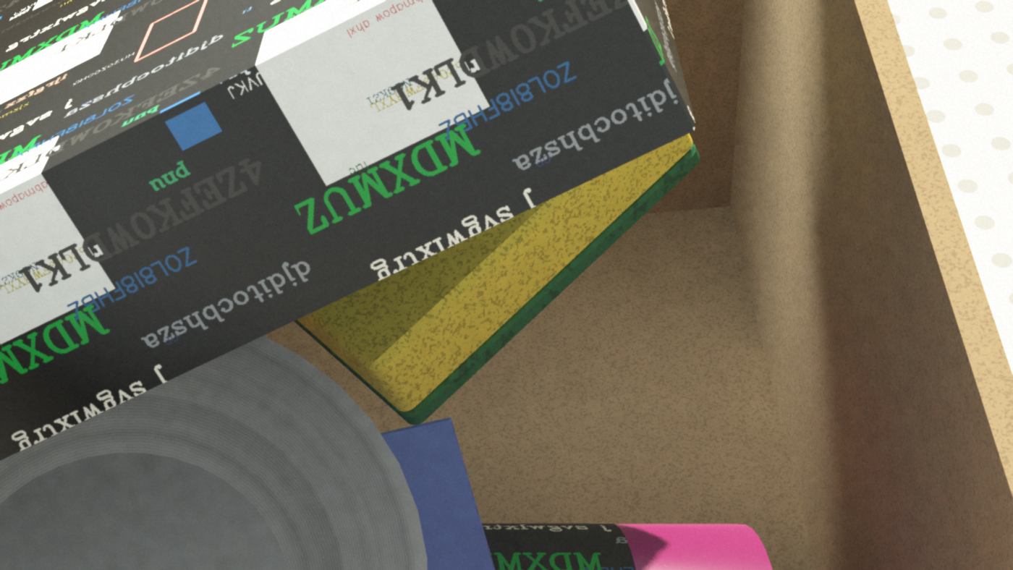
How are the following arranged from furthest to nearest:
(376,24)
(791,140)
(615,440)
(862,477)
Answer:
(615,440)
(791,140)
(862,477)
(376,24)

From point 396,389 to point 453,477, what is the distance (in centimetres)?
3.1

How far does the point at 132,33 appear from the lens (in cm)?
51.1

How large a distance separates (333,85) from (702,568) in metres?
0.243

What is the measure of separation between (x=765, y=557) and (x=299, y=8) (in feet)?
0.831

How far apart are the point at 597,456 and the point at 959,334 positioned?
26.7cm

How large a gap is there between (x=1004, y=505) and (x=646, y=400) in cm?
30.2

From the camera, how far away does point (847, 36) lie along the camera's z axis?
61.1 centimetres

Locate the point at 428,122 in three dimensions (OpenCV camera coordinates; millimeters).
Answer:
(-15, -32, 438)

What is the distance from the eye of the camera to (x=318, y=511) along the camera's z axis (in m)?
0.548

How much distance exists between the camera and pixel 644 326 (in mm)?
810

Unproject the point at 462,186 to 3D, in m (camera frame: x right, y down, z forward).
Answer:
(-0.009, -0.020, 0.444)

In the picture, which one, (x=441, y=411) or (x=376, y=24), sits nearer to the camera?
(x=376, y=24)

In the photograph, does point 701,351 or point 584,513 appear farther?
point 701,351

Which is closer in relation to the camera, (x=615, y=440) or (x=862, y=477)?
(x=862, y=477)

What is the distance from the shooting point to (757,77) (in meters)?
0.764

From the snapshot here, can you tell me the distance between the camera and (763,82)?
0.752m

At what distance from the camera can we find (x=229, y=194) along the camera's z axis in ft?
1.458

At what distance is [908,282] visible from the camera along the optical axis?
564 mm

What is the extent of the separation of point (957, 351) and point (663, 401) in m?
0.271

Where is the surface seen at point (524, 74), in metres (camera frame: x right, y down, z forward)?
(0.004, -0.041, 0.434)

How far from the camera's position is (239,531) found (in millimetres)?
551

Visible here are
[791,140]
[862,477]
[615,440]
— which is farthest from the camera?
[615,440]
